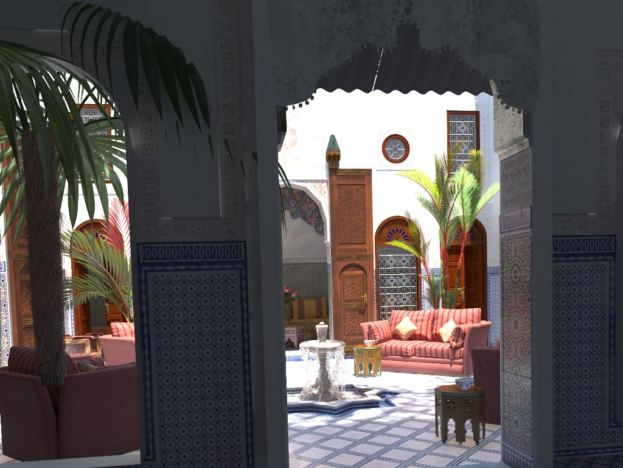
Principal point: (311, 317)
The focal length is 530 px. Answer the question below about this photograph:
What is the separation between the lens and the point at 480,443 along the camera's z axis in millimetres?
3238

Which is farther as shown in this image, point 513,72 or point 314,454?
point 314,454

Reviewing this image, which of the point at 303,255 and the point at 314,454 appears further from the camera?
the point at 303,255

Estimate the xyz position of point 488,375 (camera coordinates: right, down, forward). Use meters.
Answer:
(1.18, 0.38, 3.57)

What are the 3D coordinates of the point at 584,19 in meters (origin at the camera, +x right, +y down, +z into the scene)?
(1.31, -1.43, 2.55)

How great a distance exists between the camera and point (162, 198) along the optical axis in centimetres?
232

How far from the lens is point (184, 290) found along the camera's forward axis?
7.75ft

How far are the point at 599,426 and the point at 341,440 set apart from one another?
146 centimetres

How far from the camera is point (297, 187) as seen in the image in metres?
7.16

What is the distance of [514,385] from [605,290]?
27.8 inches

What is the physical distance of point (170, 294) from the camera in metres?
2.35

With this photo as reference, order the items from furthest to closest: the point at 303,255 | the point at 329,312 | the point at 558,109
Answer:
the point at 303,255 → the point at 329,312 → the point at 558,109

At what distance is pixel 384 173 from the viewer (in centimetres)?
717

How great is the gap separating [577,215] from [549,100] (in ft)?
2.04

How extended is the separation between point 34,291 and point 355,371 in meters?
3.83

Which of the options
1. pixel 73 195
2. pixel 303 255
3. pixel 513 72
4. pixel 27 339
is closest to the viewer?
pixel 73 195

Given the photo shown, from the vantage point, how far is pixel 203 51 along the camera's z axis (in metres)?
2.31

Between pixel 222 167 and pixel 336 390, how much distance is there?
269 cm

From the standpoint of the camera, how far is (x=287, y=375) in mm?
6042

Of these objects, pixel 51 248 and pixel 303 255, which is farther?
pixel 303 255

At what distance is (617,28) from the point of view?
258 cm

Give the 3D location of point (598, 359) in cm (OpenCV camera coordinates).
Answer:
(143, 20, 266)

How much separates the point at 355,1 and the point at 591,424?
2238mm
